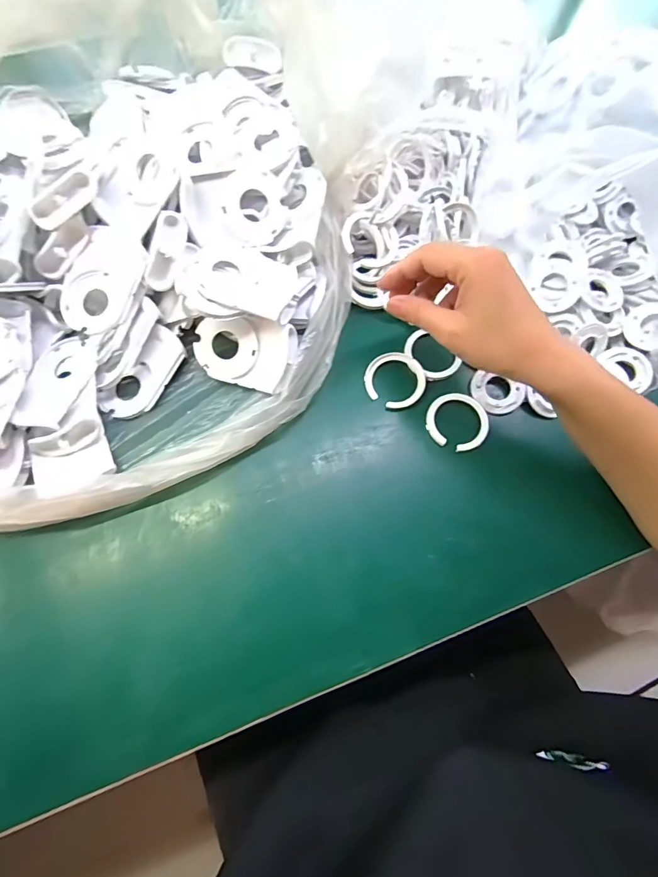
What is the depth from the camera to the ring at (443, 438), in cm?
35.2
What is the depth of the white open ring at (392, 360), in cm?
36.3
